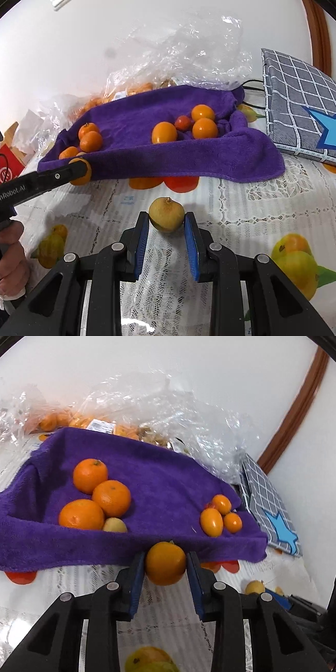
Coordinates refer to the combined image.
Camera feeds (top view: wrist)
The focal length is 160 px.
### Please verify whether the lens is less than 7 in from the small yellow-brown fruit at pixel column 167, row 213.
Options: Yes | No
Yes

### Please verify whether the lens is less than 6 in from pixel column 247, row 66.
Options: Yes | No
No

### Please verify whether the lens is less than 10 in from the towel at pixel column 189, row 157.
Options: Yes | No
Yes

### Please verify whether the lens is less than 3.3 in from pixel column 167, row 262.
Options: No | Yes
No

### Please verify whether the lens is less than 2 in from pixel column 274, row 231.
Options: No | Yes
No

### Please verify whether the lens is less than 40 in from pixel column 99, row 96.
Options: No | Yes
Yes

